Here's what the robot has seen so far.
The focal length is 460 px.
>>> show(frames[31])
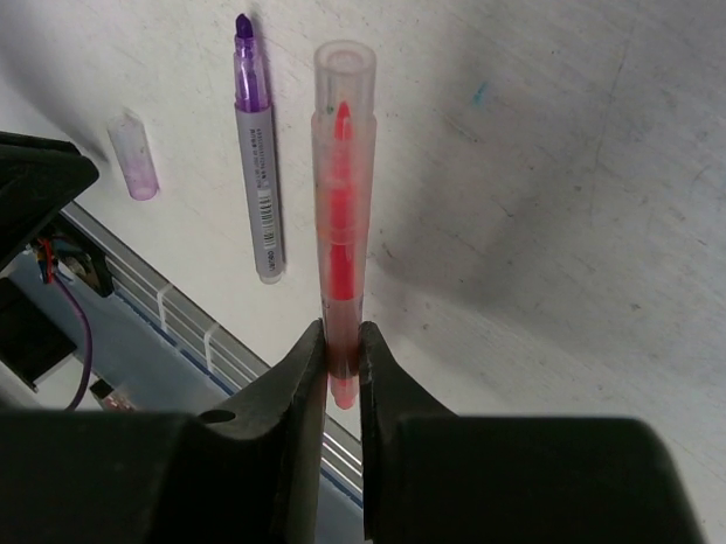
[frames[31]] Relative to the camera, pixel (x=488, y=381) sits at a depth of 0.166 metres.
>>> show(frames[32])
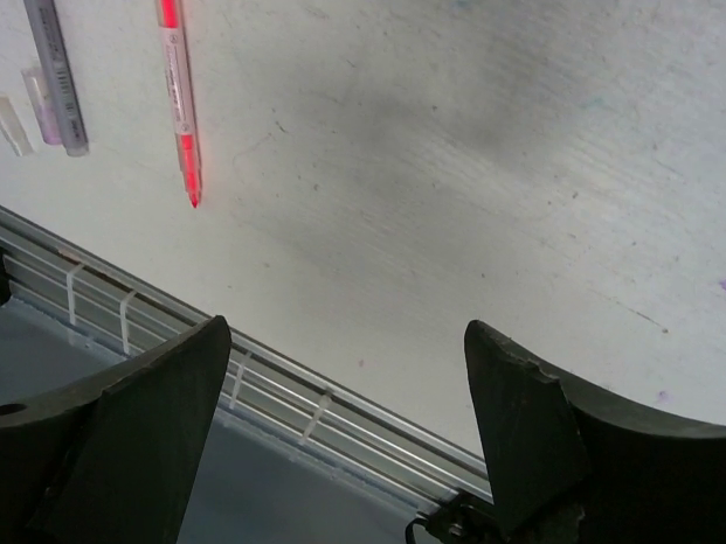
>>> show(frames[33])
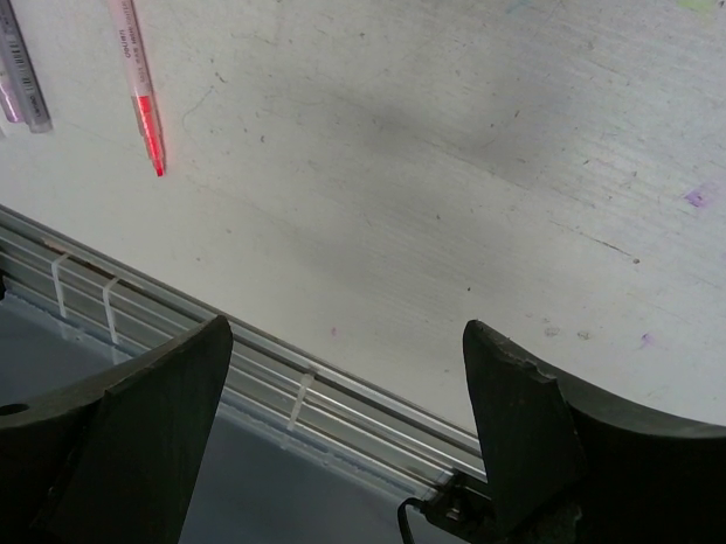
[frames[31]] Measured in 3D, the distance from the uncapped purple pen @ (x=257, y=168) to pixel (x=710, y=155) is 0.122 metres.
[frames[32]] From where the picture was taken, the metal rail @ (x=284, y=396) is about 0.353 metres away.
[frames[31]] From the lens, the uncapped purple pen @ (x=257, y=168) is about 0.154 metres away.
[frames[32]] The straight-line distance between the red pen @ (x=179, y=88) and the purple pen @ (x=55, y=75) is 0.072 metres.
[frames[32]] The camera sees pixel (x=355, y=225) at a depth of 0.239 metres.
